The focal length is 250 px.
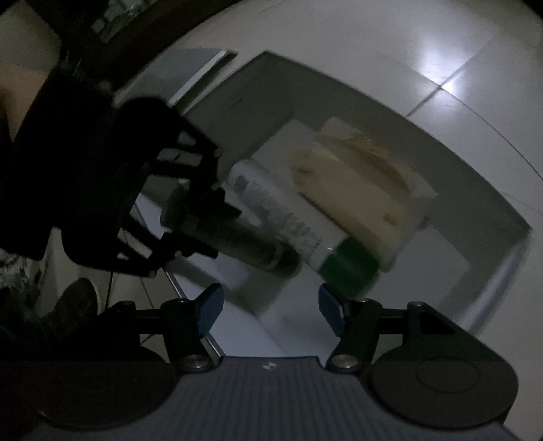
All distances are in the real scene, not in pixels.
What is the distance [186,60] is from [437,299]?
0.681 m

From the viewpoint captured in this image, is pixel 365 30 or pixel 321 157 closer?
pixel 321 157

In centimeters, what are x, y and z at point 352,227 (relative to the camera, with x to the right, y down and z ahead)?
(7.3, -0.2, 21.6)

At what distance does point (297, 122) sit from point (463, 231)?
27.6 cm

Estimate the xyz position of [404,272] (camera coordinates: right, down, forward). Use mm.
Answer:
(151, 48, 250)

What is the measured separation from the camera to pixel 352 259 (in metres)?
0.218

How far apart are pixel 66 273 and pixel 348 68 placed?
770 mm

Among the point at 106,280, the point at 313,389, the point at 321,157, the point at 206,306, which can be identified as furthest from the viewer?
the point at 106,280

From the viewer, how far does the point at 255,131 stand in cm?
34.9

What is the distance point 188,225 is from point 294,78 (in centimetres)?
21.7

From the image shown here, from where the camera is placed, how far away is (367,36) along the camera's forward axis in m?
0.403

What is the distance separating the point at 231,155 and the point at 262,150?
47 millimetres

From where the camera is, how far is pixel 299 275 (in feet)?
0.935

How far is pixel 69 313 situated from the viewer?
37.9cm

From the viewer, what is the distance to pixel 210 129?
0.298m

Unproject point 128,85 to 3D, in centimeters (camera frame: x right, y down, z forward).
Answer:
(-47.1, -47.9, 63.2)

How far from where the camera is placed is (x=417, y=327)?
2.75 inches

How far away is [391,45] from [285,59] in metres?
0.327

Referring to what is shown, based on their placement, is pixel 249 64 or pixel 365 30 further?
pixel 365 30

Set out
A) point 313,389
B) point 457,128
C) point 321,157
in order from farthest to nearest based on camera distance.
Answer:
1. point 457,128
2. point 321,157
3. point 313,389

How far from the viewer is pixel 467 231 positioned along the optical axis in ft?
0.663

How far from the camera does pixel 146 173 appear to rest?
0.550ft

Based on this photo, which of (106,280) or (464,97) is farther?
(106,280)
